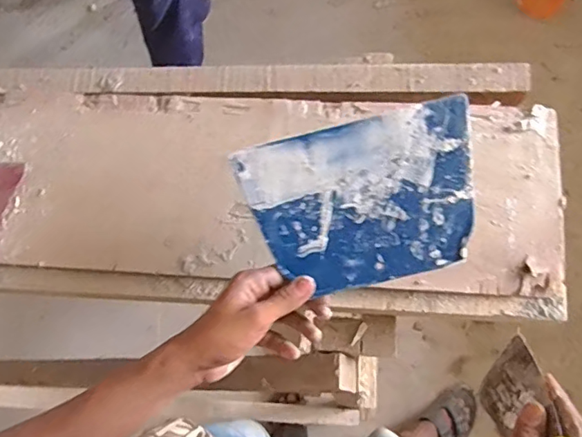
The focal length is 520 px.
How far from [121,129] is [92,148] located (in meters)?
0.038

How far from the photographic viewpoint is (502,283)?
0.511 m

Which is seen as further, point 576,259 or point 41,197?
point 576,259

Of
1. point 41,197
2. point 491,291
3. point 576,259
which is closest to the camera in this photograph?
point 491,291

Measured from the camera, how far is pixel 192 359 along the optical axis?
415 mm

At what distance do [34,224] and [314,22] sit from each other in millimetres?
1540

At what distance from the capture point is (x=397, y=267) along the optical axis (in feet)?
1.506

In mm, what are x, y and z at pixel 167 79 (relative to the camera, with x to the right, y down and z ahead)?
(-147, -165, 616)

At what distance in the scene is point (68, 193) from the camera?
1.877 ft

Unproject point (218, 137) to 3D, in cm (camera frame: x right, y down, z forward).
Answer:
(-8.1, -9.0, 57.2)

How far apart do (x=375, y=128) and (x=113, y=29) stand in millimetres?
1661

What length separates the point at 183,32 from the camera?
1.330m

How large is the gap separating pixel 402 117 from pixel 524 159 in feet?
0.541

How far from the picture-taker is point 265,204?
0.475 m

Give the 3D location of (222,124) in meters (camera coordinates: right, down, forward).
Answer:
(-0.077, -0.106, 0.577)

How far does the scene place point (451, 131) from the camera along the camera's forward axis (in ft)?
1.519

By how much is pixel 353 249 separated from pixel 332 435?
1042 mm

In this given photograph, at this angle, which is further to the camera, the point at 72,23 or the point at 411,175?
the point at 72,23

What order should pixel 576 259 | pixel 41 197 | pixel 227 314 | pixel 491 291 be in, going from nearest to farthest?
pixel 227 314 → pixel 491 291 → pixel 41 197 → pixel 576 259

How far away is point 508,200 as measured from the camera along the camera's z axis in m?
0.532

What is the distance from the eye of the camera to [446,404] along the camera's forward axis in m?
1.375

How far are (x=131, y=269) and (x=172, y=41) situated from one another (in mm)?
952

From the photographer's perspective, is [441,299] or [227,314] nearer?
[227,314]
